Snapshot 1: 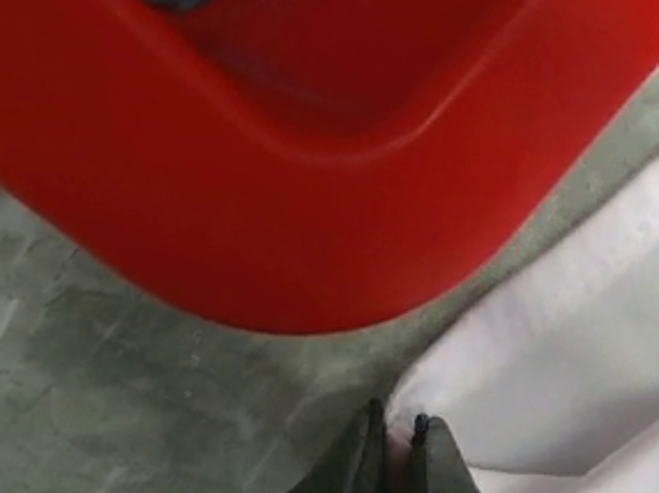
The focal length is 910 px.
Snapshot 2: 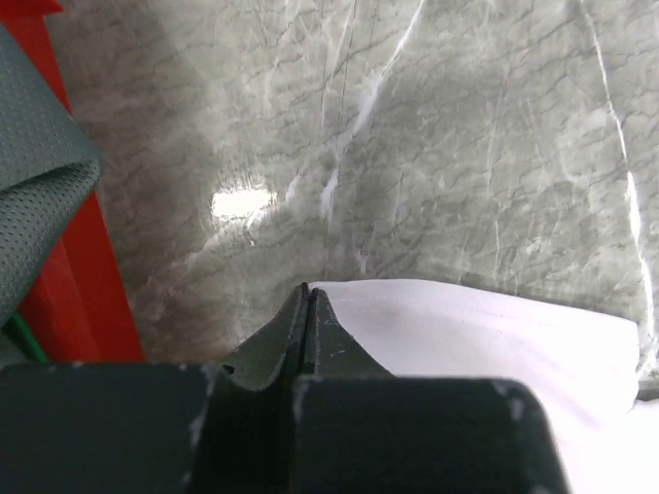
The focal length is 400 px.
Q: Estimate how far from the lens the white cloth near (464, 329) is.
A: 18.9 centimetres
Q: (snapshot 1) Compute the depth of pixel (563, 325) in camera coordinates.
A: 16.4 centimetres
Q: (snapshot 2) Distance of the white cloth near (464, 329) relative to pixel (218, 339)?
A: 11.4 centimetres
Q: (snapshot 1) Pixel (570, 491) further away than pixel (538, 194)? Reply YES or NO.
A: YES
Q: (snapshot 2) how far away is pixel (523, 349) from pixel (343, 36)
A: 16.3 centimetres
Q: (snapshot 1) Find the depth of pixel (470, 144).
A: 6.5 centimetres
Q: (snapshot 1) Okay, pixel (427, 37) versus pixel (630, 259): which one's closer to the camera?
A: pixel (427, 37)
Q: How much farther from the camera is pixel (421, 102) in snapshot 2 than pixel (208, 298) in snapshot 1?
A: 10.9 centimetres
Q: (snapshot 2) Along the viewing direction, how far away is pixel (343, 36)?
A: 16.5 centimetres
